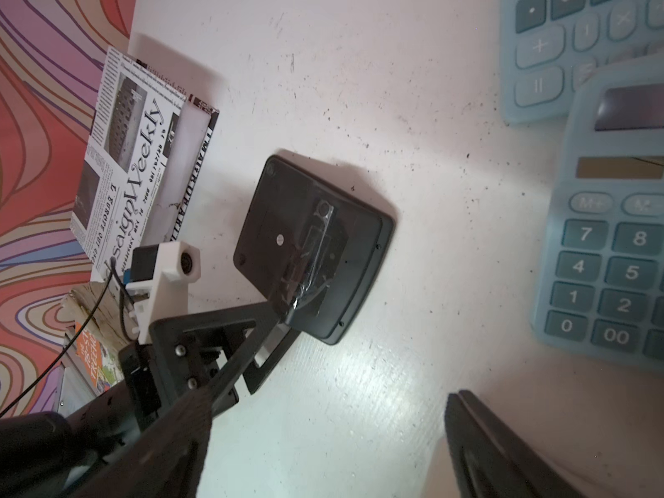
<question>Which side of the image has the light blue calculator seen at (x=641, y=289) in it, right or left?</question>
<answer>right</answer>
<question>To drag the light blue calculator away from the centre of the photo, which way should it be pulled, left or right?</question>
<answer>right</answer>
